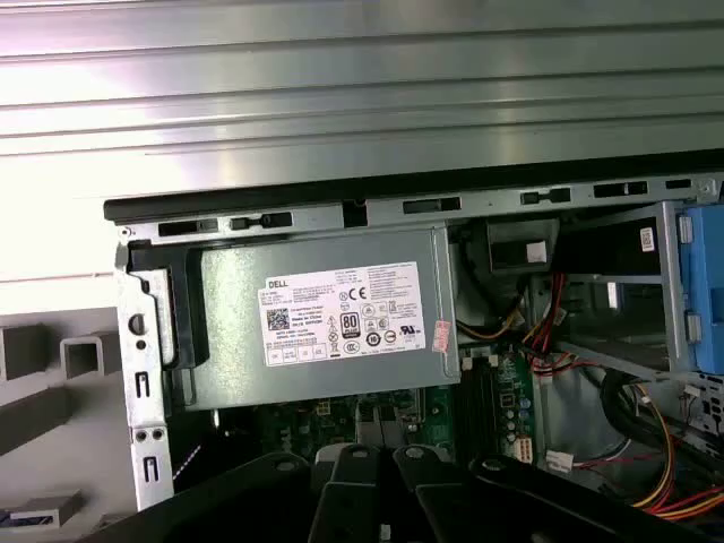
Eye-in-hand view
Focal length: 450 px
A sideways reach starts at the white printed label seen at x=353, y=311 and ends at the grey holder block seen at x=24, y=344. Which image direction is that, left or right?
left
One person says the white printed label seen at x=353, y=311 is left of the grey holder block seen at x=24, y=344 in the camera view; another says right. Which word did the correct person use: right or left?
right
